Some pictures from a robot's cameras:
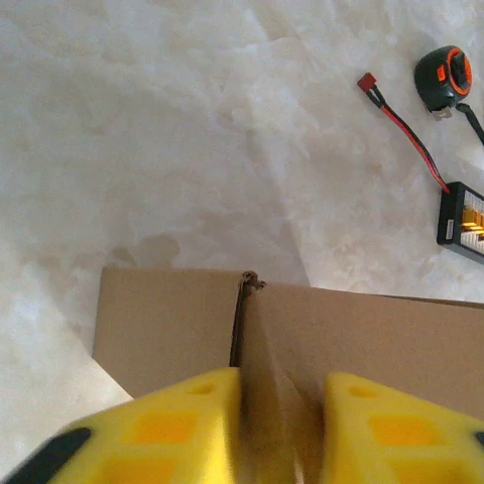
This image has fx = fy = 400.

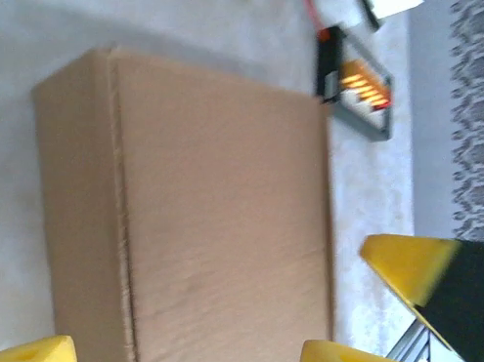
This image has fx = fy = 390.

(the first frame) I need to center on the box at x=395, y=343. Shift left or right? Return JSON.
{"estimate": "right"}

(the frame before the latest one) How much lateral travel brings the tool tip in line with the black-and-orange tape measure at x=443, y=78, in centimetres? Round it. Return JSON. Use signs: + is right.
{"right_cm": 15}

